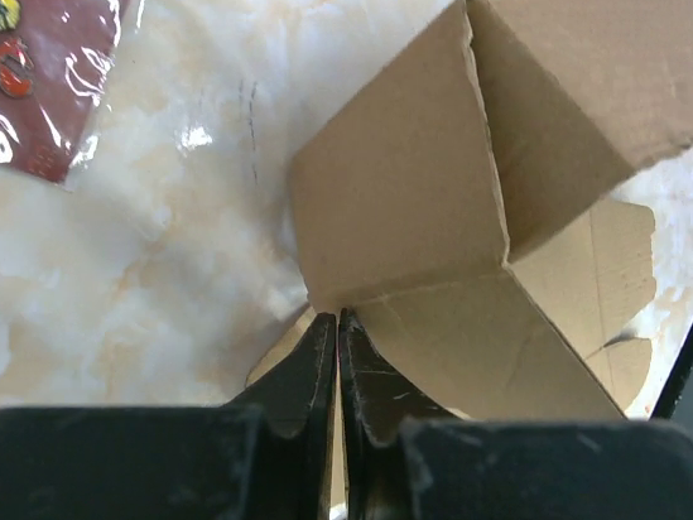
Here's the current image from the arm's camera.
Tell me which of pixel 472,109 and pixel 80,102 sits nearer to the lens. -> Pixel 472,109
depth from camera for pixel 148,172
Roughly is fine. Spell it out. -> Fifteen centimetres
Give me the range from the camera to pixel 5,24. Roughly is fine. Spell it out. -> Twelve centimetres
camera to pixel 307,187 distance pls
Roughly is fine. Spell it out. -> Sixteen centimetres
Let me know the depth of pixel 157,396. Roughly is fine. Spell it out. -> Fifteen centimetres
